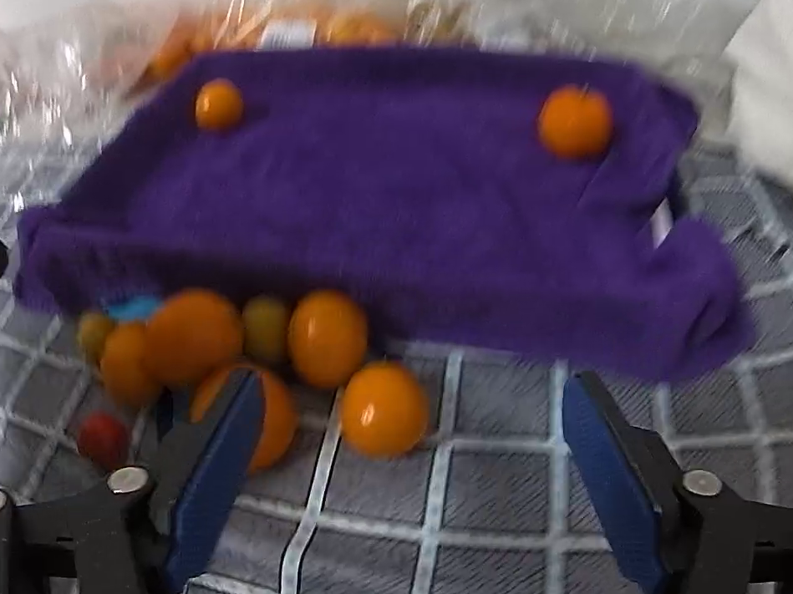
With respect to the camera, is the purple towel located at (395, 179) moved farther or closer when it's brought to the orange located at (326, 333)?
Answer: closer
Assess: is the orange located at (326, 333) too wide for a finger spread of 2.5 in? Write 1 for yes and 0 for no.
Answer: 0
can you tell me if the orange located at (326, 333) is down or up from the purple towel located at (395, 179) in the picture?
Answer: down
